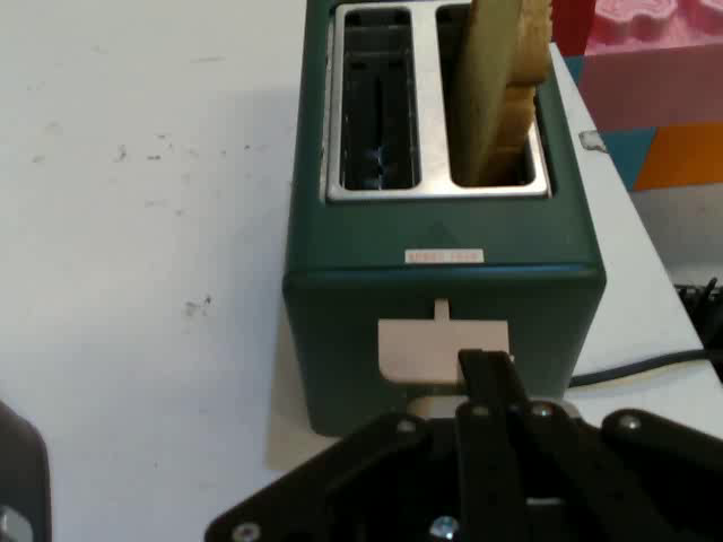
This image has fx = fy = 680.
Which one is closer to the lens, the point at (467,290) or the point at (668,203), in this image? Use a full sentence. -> Of the point at (467,290) and the point at (668,203), the one in front from the camera's view is the point at (467,290).
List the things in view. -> Green toaster, slice of bread, white table, black cable, black gripper, colourful blocks or panels
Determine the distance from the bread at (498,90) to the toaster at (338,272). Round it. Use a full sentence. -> The 3D distance between the bread at (498,90) and the toaster at (338,272) comes to 4 in.
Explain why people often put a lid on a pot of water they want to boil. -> A lid keeps heat and steam in, so the water boils sooner.
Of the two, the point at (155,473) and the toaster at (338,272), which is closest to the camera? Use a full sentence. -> In the comparison between the point at (155,473) and the toaster at (338,272), the closer to the camera is the toaster at (338,272).
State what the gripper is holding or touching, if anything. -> The gripper is at the beige lever on the front of the toaster and seems to be touching it.
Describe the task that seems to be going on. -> The robot seems to be making toast, perhaps by pressing down the toaster's lever.
